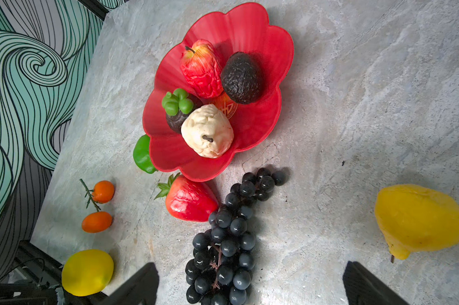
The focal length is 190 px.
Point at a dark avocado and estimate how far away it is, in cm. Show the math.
Pixel: (241, 78)
Edges: (227, 94), (257, 64)
Apparent size = √((257 − 227)² + (94 − 64)²) = 42 px
Actual size ≈ 5.2 cm
Depth = focal length × actual size ÷ apparent size = 190 × 5.2 ÷ 42 = 23.5 cm
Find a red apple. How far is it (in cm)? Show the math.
Pixel: (200, 68)
Edges: (185, 79), (219, 62)
Apparent size = √((219 − 185)² + (79 − 62)²) = 38 px
Actual size ≈ 5.5 cm
Depth = focal length × actual size ÷ apparent size = 190 × 5.5 ÷ 38 = 27.5 cm
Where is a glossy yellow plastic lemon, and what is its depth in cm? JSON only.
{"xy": [419, 215], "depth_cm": 13.4}
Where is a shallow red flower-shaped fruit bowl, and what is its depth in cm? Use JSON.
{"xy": [238, 30], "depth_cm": 28.8}
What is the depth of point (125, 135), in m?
0.424
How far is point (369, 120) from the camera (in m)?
0.210
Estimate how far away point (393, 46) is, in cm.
21.6
